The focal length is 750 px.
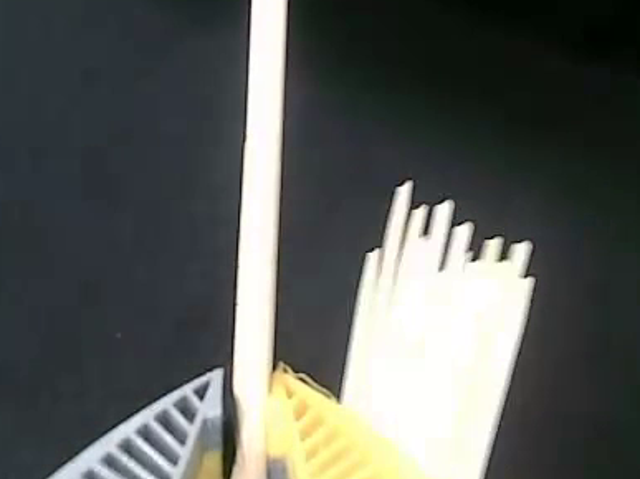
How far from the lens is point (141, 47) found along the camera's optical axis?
14.19 inches

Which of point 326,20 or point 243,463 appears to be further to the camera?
point 326,20

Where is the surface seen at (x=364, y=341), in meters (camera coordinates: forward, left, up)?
(0.318, -0.019, -0.043)

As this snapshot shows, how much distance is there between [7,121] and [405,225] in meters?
0.19

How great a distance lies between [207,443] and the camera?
115mm

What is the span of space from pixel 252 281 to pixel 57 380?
0.20m

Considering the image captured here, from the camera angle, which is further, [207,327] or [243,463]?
[207,327]

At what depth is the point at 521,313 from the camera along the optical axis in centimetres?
32.6

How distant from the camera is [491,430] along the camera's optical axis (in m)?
0.31

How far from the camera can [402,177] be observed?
34.5 centimetres

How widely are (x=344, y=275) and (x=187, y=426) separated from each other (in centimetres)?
21.8

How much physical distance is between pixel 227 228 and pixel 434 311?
9.7 centimetres

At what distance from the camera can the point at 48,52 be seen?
1.165ft

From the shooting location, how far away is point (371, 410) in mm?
308

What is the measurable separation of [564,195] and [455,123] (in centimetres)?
5.9

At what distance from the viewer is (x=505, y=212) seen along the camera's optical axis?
0.34 meters

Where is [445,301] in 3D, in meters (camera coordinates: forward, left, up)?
(0.326, -0.054, -0.027)

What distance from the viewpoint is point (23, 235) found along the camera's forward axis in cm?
32.4

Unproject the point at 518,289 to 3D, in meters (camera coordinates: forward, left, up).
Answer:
(0.330, -0.085, -0.022)
